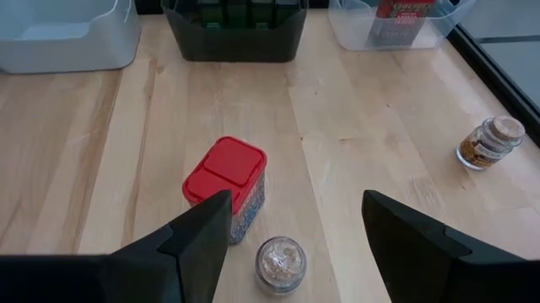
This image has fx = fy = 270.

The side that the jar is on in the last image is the right.
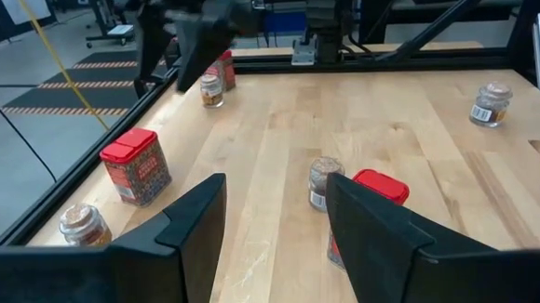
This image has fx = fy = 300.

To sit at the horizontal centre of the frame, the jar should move left.
